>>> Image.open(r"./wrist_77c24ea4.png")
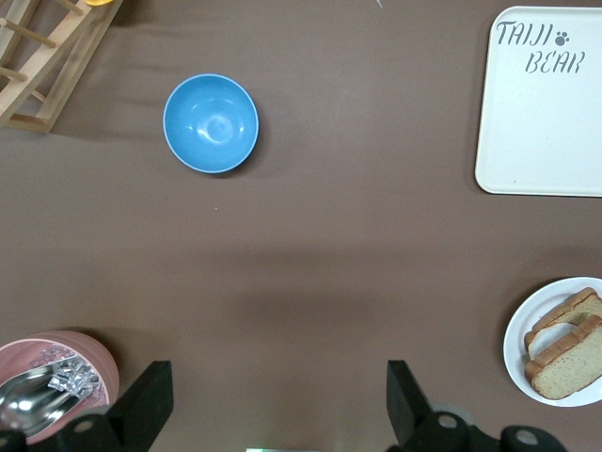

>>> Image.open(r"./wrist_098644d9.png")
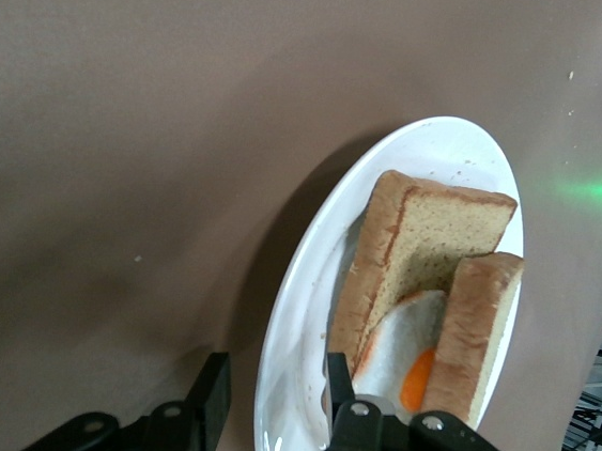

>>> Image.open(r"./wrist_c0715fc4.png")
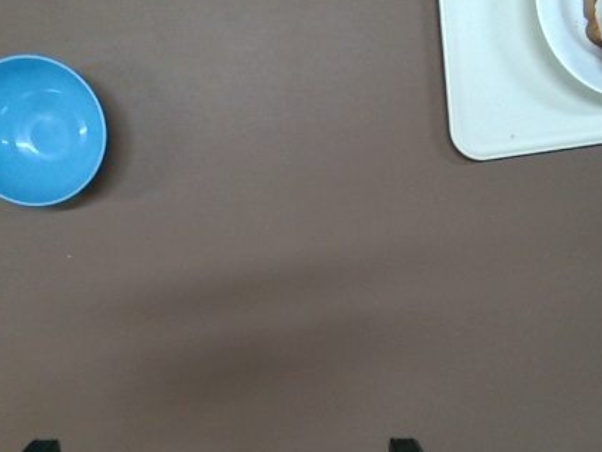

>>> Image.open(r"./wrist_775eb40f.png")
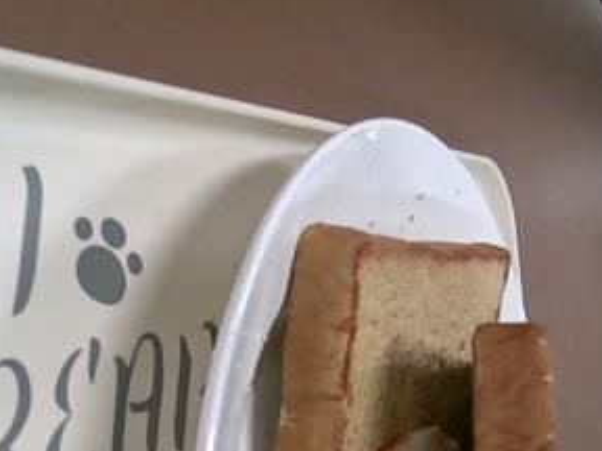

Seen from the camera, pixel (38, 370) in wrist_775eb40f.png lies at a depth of 15.9 cm.
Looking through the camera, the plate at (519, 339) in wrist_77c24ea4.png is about 59.0 cm away.
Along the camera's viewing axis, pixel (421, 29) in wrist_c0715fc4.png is 56.0 cm out.
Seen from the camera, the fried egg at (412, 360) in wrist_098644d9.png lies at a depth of 19.9 cm.
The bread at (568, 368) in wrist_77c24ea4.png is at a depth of 55.7 cm.
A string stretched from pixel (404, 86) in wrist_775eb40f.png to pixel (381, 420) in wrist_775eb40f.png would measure 17.3 cm.
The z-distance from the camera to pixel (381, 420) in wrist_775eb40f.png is 21.2 cm.
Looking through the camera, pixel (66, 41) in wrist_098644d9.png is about 11.8 cm away.
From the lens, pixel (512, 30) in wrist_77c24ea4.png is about 52.8 cm away.
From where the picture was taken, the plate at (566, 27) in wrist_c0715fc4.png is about 57.3 cm away.
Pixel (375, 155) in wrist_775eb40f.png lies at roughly 23.0 cm from the camera.
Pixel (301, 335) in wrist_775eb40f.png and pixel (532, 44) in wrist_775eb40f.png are 40.2 cm apart.
